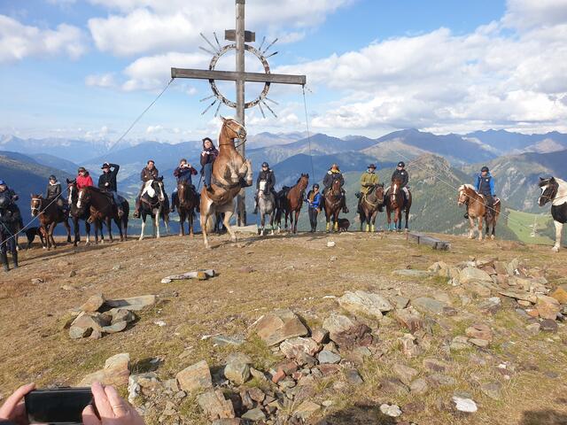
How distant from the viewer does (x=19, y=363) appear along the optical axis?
6.88m

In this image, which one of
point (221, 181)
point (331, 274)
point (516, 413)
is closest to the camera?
point (516, 413)

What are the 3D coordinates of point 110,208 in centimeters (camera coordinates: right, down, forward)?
(-1015, -23, 2120)

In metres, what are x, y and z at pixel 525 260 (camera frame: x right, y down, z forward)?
(9.27, 1.85, 13.85)

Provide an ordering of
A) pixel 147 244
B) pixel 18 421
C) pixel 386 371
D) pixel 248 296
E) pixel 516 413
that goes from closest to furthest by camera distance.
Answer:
pixel 18 421 → pixel 516 413 → pixel 386 371 → pixel 248 296 → pixel 147 244

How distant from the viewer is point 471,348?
6609 millimetres

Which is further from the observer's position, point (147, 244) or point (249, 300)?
point (147, 244)

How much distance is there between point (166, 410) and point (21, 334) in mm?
5605

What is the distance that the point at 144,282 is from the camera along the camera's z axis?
11.4 metres

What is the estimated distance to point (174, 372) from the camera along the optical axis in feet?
19.4

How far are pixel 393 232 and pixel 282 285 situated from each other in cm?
1391

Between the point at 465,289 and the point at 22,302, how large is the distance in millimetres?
12626

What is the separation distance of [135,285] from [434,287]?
8782mm

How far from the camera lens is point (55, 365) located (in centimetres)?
664

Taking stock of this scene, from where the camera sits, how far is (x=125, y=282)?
38.5 ft

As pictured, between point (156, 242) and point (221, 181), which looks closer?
point (221, 181)

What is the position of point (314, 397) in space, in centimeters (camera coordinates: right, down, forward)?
(45, 273, 532)

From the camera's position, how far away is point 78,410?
1.94m

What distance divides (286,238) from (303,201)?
6.93 metres

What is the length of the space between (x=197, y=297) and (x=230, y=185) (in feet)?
20.6

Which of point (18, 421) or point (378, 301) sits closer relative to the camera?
point (18, 421)

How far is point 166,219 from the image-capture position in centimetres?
2561

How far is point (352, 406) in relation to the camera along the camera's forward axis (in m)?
5.15
